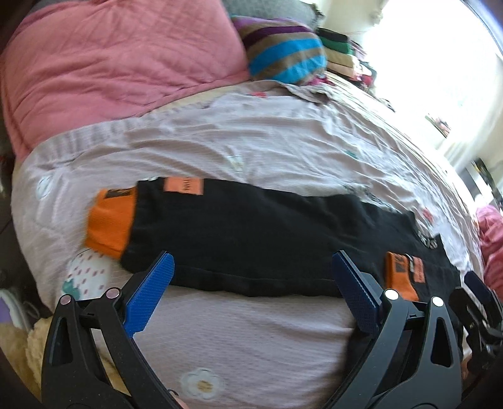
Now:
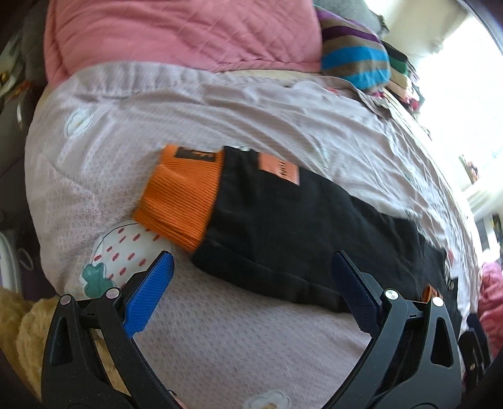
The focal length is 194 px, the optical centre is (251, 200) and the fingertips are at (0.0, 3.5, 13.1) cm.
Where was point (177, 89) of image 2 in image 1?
[107, 143]
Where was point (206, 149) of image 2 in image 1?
[128, 186]
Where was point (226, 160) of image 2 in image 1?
[139, 192]
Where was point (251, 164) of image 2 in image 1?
[157, 189]
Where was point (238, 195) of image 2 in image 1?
[149, 215]
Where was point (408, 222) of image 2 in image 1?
[345, 197]
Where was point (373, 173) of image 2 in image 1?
[301, 161]
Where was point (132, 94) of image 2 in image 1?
[77, 156]
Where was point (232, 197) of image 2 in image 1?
[144, 217]
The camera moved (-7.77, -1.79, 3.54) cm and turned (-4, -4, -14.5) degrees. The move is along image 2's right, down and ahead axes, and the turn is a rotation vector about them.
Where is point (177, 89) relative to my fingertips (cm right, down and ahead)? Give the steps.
In image 1: (107, 143)
Lens distortion: too large to triangulate
Estimated depth ≈ 18.3 cm
Right of the camera ≈ -8.3 cm
Down from the camera ≈ -12.7 cm
Offset = (right, down, depth) - fingertips = (-8.3, -12.7, 18.3) - (0.0, 3.5, 13.1) = (-8.3, -16.2, 5.2) cm
Between the fingers? no
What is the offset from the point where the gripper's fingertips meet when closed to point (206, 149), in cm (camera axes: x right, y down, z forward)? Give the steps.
In image 1: (128, 186)
Lens distortion: too large to triangulate
Estimated depth ≈ 16.5 cm
Right of the camera ≈ -4.0 cm
Down from the camera ≈ -4.5 cm
Offset = (right, down, depth) - fingertips = (-4.0, -4.5, 16.5) - (0.0, 3.5, 13.1) = (-4.0, -8.0, 3.4) cm
Between the fingers? no
